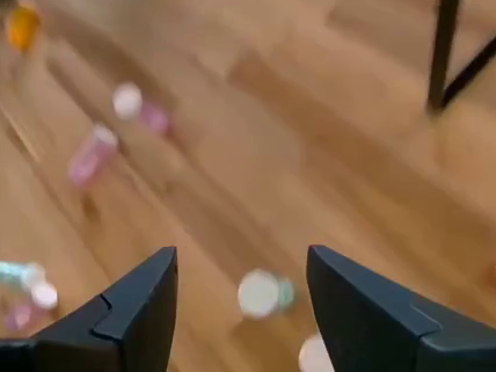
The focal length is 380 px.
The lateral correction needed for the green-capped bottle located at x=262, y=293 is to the right.
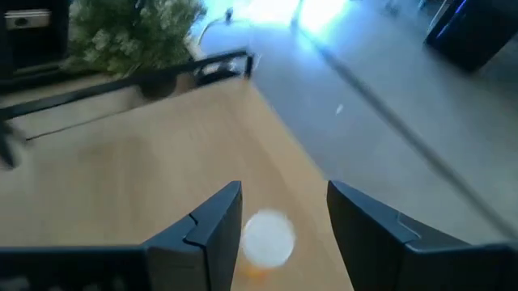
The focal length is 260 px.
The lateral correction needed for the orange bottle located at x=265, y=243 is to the left.
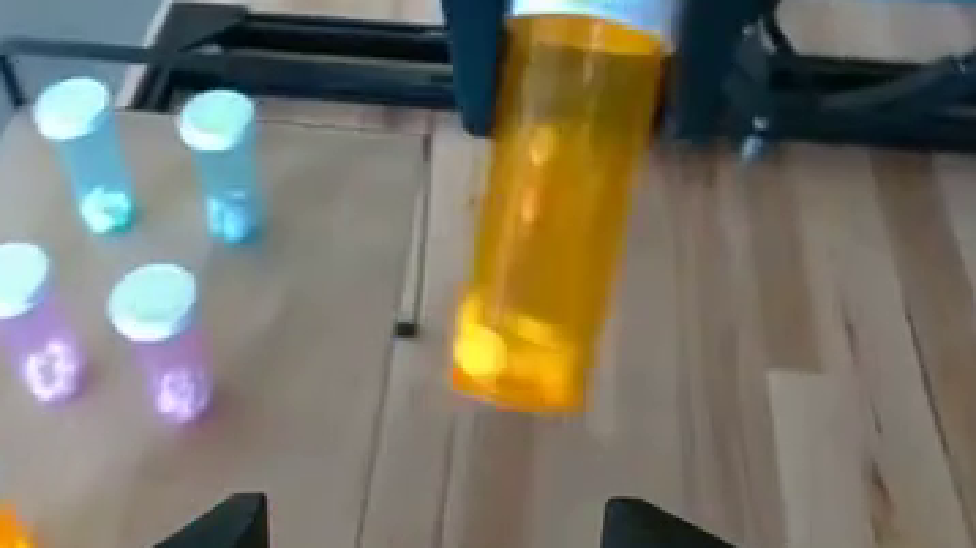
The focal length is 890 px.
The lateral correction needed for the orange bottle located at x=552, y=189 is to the right.
